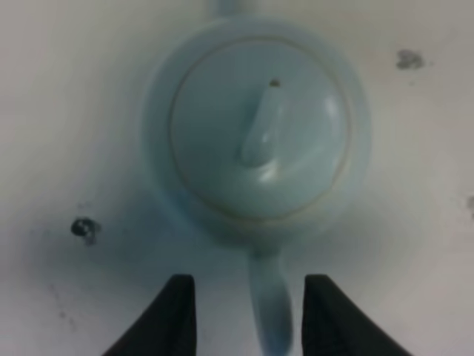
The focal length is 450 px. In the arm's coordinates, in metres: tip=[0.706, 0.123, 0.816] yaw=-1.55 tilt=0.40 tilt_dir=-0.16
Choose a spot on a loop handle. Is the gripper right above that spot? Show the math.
Loop handle: at (272, 307)
Where the gripper would land: (236, 249)
Gap right in the image ≈ 0.014 m
Gap up in the image ≈ -0.025 m
Image right, in the arm's axes = (cos(yaw), sin(yaw)) = (cos(-1.55), sin(-1.55)) = (0.021, -1.000)
Image up, in the arm's axes = (-sin(yaw), cos(yaw)) = (1.000, 0.021)
Move = gap right × image right + gap up × image up = 0.014 × (0.021, -1.000) + (-0.025) × (1.000, 0.021) = (-0.025, -0.015) m
Goal = tip + move = (0.706, 0.123) + (-0.025, -0.015) = (0.681, 0.108) m
Distance to move = √((-0.025)² + (-0.015)²) = 0.029 m
Lined up (within 0.02 m)? 0.029 ≥ 0.02, so no
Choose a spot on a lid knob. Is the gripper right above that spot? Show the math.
Lid knob: at (261, 133)
Where the gripper would land: (236, 249)
Gap right in the image ≈ 0.011 m
Gap up in the image ≈ 0.049 m
Image right, in the arm's axes = (cos(yaw), sin(yaw)) = (cos(-1.55), sin(-1.55)) = (0.021, -1.000)
Image up, in the arm's axes = (-sin(yaw), cos(yaw)) = (1.000, 0.021)
Move = gap right × image right + gap up × image up = 0.011 × (0.021, -1.000) + 0.049 × (1.000, 0.021) = (0.049, -0.010) m
Goal = tip + move = (0.706, 0.123) + (0.049, -0.010) = (0.755, 0.113) m
Distance to move = √(0.049² + (-0.010)²) = 0.050 m
Lined up (within 0.02 m)? 0.050 ≥ 0.02, so no
